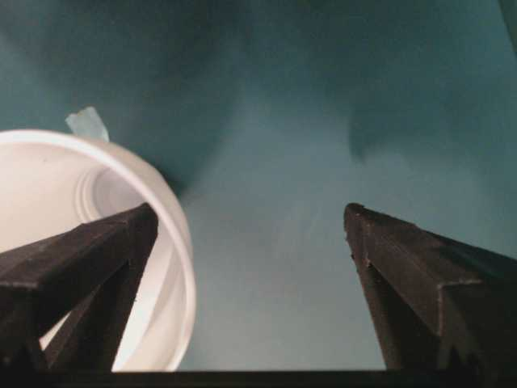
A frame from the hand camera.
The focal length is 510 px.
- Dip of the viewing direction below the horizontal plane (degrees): 73°
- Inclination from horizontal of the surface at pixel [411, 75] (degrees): 0°
